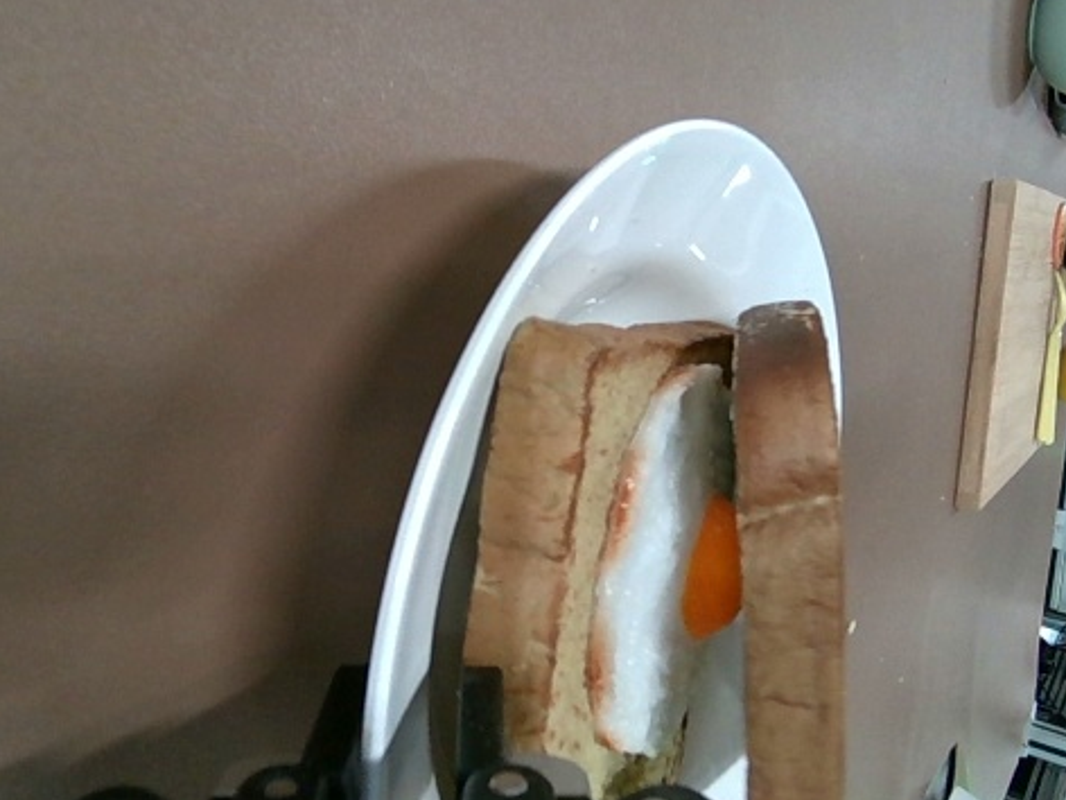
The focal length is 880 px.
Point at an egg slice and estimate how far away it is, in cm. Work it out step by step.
Location: (676, 468)
Edge pixels: (623, 750), (696, 366)
Size in the image = √((696 - 623)² + (750 - 366)²) = 391 px
Real size ≈ 7.3 cm
Distance from the camera = focal length × real size / size in the image = 880 × 7.3 / 391 = 16.4 cm
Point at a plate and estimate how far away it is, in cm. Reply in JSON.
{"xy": [689, 224], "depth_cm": 19.8}
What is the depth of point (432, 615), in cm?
12.7
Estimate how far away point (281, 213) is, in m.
0.145
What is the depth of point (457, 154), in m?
0.176
